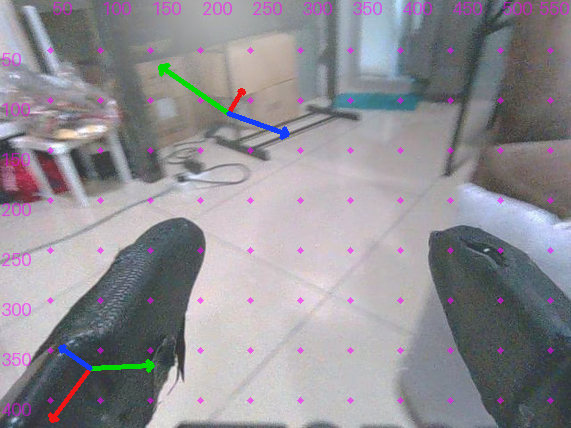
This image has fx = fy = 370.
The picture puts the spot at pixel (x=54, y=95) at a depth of 1.13m.
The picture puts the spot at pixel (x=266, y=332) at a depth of 0.80m.
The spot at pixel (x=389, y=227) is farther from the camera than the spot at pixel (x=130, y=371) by 1.02m.
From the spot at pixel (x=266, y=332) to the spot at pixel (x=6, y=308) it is 0.66m.
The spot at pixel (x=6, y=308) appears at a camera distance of 0.90m.
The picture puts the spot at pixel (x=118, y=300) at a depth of 0.06m.
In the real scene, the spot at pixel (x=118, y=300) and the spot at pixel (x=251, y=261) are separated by 0.94m, point to point.
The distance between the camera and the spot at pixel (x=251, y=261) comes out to 0.99m.
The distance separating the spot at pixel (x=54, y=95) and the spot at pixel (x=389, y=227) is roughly 1.11m.
